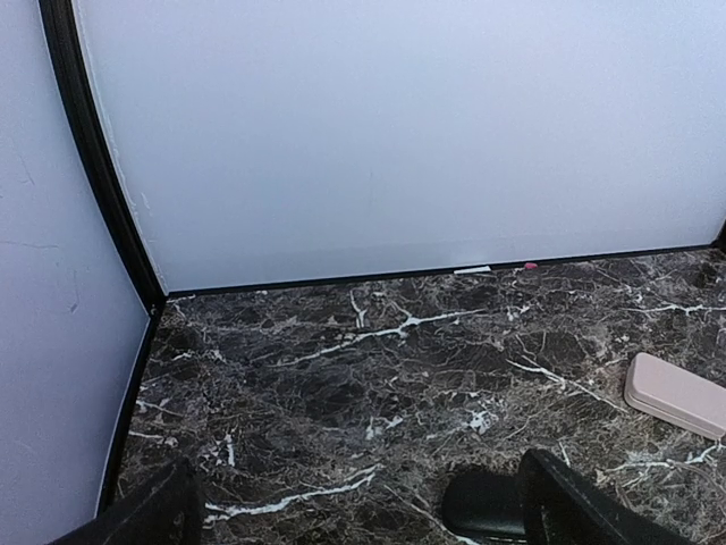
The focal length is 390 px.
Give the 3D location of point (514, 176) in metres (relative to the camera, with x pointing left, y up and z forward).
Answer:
(-0.228, 0.138, 0.510)

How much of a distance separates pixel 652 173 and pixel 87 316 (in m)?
0.88

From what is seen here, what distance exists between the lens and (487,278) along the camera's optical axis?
1.834 ft

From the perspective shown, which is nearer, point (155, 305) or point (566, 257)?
point (155, 305)

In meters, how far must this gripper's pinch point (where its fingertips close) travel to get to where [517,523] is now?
0.28

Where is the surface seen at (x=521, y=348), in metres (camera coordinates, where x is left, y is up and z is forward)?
(-0.212, -0.094, 0.456)

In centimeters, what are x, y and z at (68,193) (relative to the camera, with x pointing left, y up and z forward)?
(34.8, 9.8, 38.1)

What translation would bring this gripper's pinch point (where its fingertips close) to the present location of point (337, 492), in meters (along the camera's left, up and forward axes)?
(0.018, -0.155, 0.241)

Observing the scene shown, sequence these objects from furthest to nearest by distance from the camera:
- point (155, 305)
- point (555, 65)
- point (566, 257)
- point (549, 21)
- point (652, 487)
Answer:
point (566, 257)
point (155, 305)
point (555, 65)
point (549, 21)
point (652, 487)

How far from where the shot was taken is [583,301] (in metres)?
0.51

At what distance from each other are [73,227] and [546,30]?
2.077 ft

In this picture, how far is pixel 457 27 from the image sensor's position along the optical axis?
1.238 ft

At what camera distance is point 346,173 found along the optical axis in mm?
490

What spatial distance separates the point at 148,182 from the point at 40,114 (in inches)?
7.04

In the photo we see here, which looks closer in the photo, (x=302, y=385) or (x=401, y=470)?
(x=401, y=470)

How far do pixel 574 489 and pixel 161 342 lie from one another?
1.721 ft

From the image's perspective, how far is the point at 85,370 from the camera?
0.38 meters

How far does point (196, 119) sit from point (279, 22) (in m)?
0.15

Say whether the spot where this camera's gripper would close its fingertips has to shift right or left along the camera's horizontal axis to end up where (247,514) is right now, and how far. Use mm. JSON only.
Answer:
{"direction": "left", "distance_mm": 103}

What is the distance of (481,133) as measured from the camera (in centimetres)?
46.6

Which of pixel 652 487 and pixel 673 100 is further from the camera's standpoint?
pixel 673 100

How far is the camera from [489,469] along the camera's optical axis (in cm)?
34.1

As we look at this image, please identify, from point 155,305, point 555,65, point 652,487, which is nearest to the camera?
point 652,487

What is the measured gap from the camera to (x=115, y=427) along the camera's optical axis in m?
0.40

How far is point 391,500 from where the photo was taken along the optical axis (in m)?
0.33

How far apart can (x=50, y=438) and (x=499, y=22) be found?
0.67 metres

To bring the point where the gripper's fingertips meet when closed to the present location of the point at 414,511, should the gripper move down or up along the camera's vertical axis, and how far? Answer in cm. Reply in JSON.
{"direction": "down", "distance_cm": 16.7}
